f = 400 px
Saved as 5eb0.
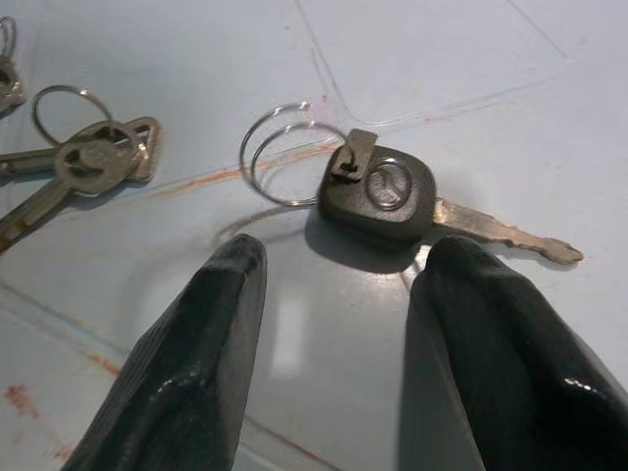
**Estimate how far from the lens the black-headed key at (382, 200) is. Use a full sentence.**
The black-headed key at (382, 200) is at a depth of 4.0 inches.

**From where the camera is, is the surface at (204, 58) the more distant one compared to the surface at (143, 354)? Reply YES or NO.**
YES.

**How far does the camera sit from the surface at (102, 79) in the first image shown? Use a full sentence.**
The surface at (102, 79) in the first image shown sits 5.4 inches from the camera.

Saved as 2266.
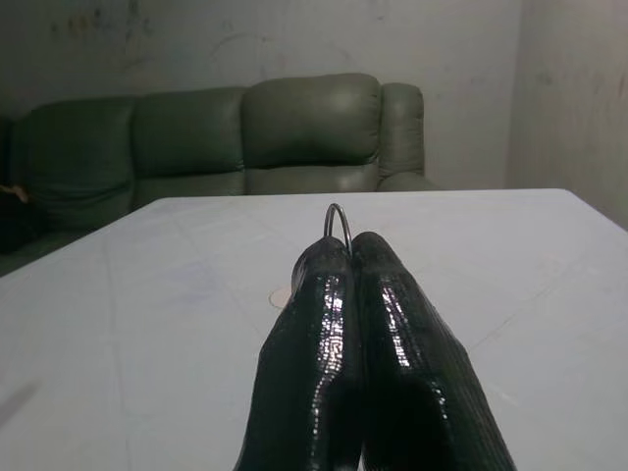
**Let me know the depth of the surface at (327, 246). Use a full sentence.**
The depth of the surface at (327, 246) is 3.7 inches.

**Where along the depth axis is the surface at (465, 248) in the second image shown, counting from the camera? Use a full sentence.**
The z-distance from the camera to the surface at (465, 248) in the second image shown is 18.7 inches.

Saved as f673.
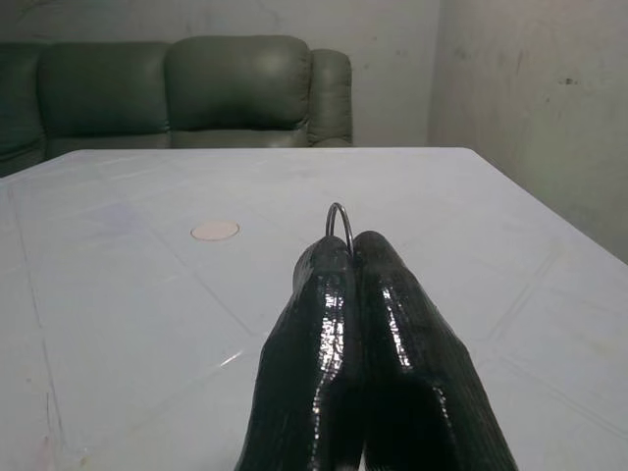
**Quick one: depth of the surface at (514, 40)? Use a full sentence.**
The estimated depth of the surface at (514, 40) from the camera is 40.3 inches.

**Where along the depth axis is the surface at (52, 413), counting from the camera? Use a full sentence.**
The distance from the camera to the surface at (52, 413) is 7.9 inches.

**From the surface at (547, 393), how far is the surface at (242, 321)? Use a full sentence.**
Going straight from the surface at (547, 393) to the surface at (242, 321) covers 7.2 inches.

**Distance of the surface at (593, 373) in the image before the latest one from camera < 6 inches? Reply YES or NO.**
NO.

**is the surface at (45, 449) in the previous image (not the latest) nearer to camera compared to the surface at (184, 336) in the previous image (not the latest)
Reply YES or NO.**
YES.

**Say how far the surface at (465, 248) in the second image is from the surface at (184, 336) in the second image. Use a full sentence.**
The estimated distance from the surface at (184, 336) in the second image to the surface at (465, 248) in the second image is 12.9 inches.

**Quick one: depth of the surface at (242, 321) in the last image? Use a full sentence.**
The scene depth at the surface at (242, 321) in the last image is 10.6 inches.

